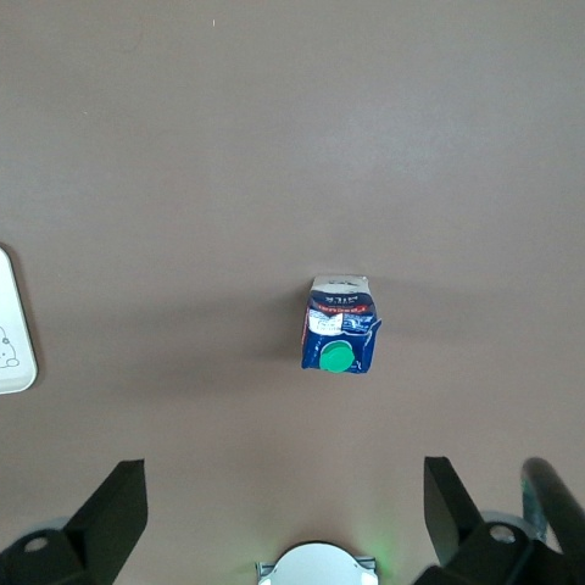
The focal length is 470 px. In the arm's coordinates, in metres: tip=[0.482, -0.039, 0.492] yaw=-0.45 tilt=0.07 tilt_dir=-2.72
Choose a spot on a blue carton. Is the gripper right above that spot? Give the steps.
Blue carton: pixel (341, 317)
Spot straight below the gripper: (319, 286)
Gap right in the picture ≈ 0.024 m
Gap up in the picture ≈ -0.014 m
Picture right, in the arm's axes = (cos(yaw), sin(yaw)) = (cos(-0.45), sin(-0.45)) = (0.900, -0.435)
Picture up, in the arm's axes = (-sin(yaw), cos(yaw)) = (0.435, 0.900)
Move = gap right × picture right + gap up × picture up = 0.024 × (0.900, -0.435) + (-0.014) × (0.435, 0.900) = (0.016, -0.023) m
Goal = tip + move = (0.482, -0.039) + (0.016, -0.023) = (0.498, -0.062) m
Distance to move = √(0.016² + (-0.023)²) = 0.028 m
Lined up (within 0.02 m)? 0.028 ≥ 0.02, so no
